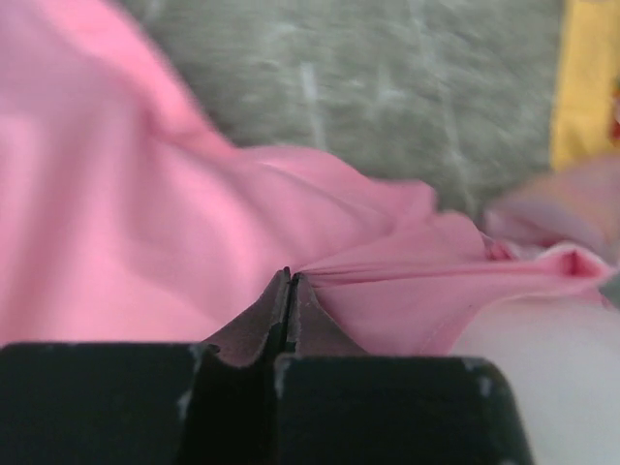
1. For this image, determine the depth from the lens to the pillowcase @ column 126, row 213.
219 mm.
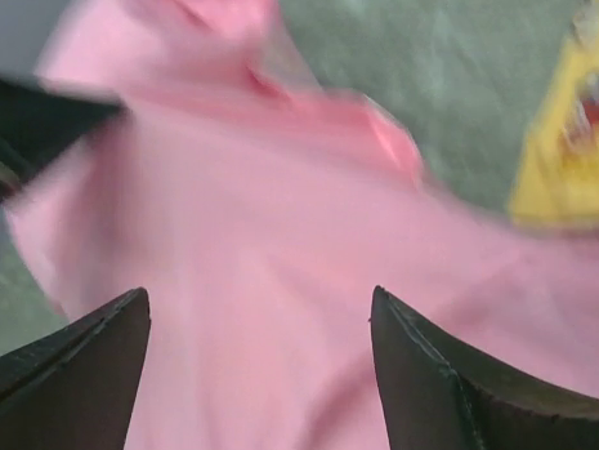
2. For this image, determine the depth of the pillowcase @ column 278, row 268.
289 mm.
